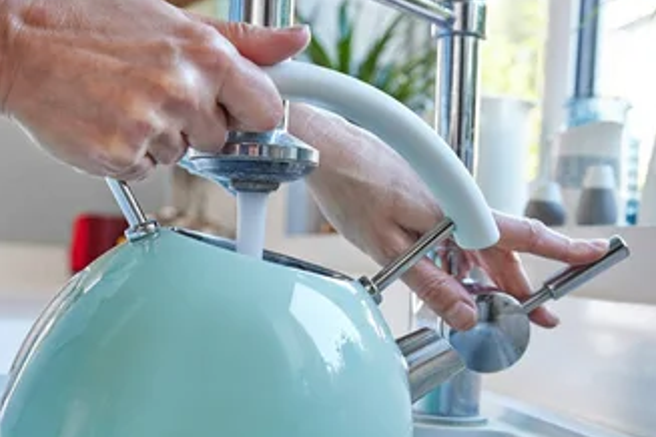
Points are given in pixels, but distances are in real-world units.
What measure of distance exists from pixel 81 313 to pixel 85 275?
1.7 inches

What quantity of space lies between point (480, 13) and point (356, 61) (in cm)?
135

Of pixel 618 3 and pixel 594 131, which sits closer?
pixel 594 131

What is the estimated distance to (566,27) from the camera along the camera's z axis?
1.51 metres

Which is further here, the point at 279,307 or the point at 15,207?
the point at 15,207

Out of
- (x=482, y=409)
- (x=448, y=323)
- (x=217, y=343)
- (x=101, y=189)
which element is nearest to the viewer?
(x=217, y=343)

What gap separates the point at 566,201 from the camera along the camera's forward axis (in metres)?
1.19

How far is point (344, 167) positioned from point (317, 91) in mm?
257

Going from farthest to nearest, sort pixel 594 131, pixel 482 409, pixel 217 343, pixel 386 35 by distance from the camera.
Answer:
pixel 386 35, pixel 594 131, pixel 482 409, pixel 217 343

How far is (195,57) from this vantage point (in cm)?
45

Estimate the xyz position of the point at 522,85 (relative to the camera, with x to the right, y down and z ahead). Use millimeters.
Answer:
(298, -205, 1702)

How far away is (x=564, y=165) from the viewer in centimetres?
119

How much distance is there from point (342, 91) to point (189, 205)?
89.4 inches

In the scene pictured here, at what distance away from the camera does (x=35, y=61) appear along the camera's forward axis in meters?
0.44

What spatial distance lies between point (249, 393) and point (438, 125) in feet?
1.25

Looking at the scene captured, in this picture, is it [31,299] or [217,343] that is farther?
[31,299]

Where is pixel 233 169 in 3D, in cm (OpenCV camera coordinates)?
(-4, -2, 46)

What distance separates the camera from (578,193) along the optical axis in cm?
119

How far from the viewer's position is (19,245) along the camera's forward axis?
327cm

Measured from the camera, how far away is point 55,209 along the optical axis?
3.65m

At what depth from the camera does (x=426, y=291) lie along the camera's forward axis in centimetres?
69

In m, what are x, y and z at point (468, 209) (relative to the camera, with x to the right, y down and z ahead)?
(0.06, 0.00, 0.51)

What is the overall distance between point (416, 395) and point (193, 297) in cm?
25
